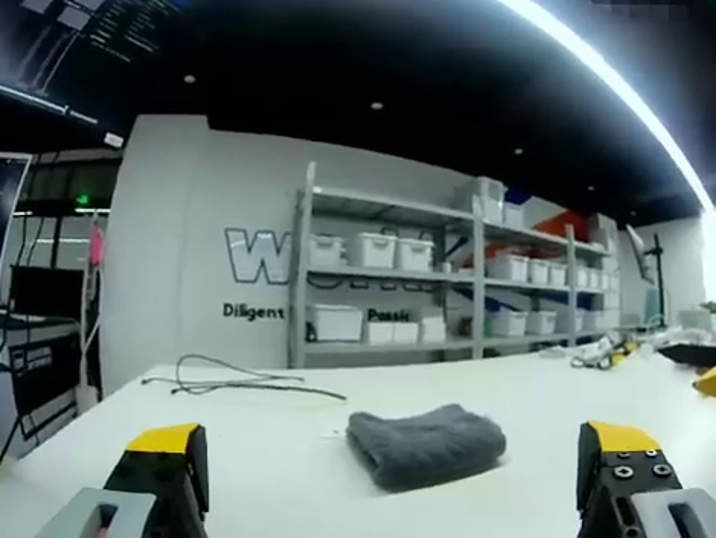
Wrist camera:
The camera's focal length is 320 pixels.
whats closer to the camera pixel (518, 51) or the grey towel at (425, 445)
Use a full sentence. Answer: In the depth comparison of pixel (518, 51) and the grey towel at (425, 445), the closer one is the grey towel at (425, 445).
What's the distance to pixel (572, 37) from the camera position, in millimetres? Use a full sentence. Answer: Pixel (572, 37) appears at a camera distance of 1271 millimetres.
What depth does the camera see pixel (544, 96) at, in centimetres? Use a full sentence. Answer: Pixel (544, 96) is at a depth of 231.6 centimetres.
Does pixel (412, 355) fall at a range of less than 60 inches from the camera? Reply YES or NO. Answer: NO
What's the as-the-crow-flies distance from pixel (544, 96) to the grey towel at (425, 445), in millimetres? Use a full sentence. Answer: distance from pixel (544, 96) to the grey towel at (425, 445) is roughly 3141 millimetres
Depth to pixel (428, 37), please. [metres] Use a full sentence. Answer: The distance between the lens and pixel (428, 37) is 1.921 metres.
